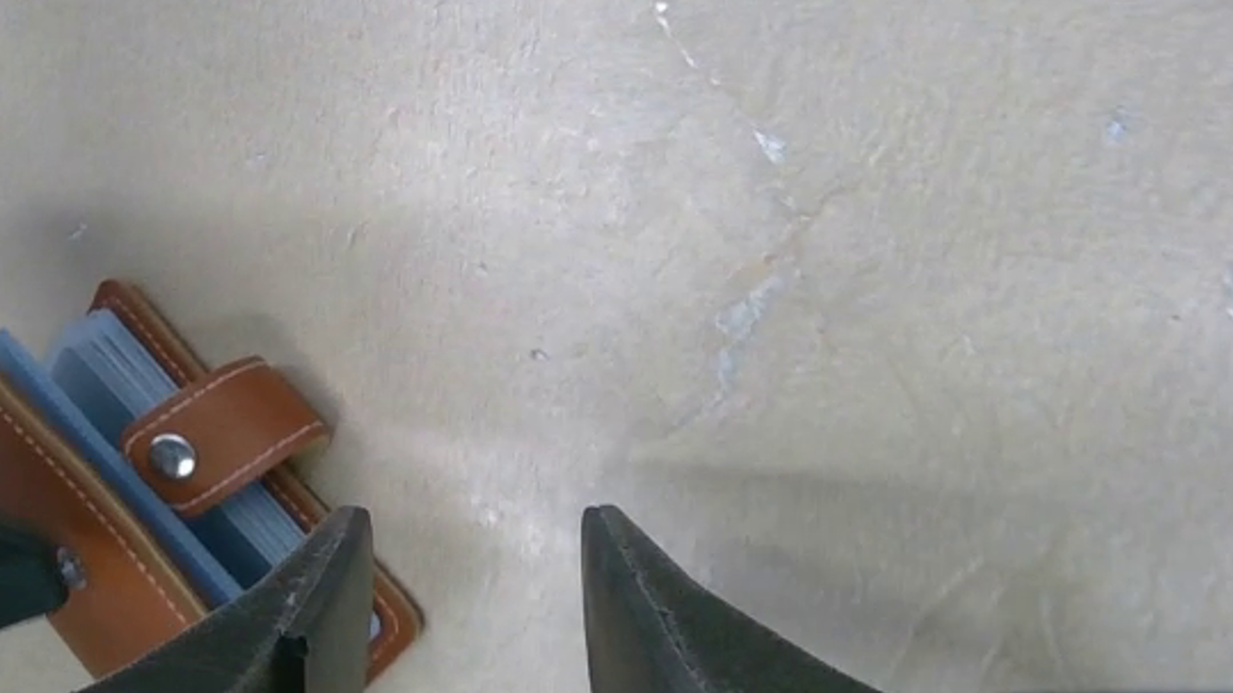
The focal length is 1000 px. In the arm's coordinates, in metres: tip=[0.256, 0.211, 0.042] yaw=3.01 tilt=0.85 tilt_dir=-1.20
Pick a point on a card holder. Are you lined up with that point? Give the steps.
Card holder: at (165, 499)
Going straight down, the gripper lands at: (569, 477)
Offset right in the image ~ -0.071 m
Offset up in the image ~ -0.006 m
Image right, in the arm's axes = (cos(yaw), sin(yaw)) = (cos(3.01), sin(3.01)) = (-0.991, 0.131)
Image up, in the arm's axes = (-sin(yaw), cos(yaw)) = (-0.131, -0.991)
Move = offset right * image right + offset up * image up = -0.071 * (-0.991, 0.131) + (-0.006) * (-0.131, -0.991) = (0.071, -0.003) m
New position = tip + move = (0.256, 0.211) + (0.071, -0.003) = (0.327, 0.208) m
Length of the move = sqrt(0.071**2 + (-0.003)**2) = 0.071 m
Lined up (within 0.02 m)? 0.071 >= 0.02, so no
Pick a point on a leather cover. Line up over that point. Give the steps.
Leather cover: at (120, 298)
Going straight down, the gripper lands at: (569, 477)
Offset right in the image ~ -0.103 m
Offset up in the image ~ 0.030 m
Image right, in the arm's axes = (cos(yaw), sin(yaw)) = (cos(3.01), sin(3.01)) = (-0.991, 0.131)
Image up, in the arm's axes = (-sin(yaw), cos(yaw)) = (-0.131, -0.991)
Move = offset right * image right + offset up * image up = -0.103 * (-0.991, 0.131) + 0.030 * (-0.131, -0.991) = (0.098, -0.043) m
New position = tip + move = (0.256, 0.211) + (0.098, -0.043) = (0.354, 0.168) m
Length of the move = sqrt(0.098**2 + (-0.043)**2) = 0.107 m
Lined up to begin with (within 0.02 m)? 0.107 >= 0.02, so no
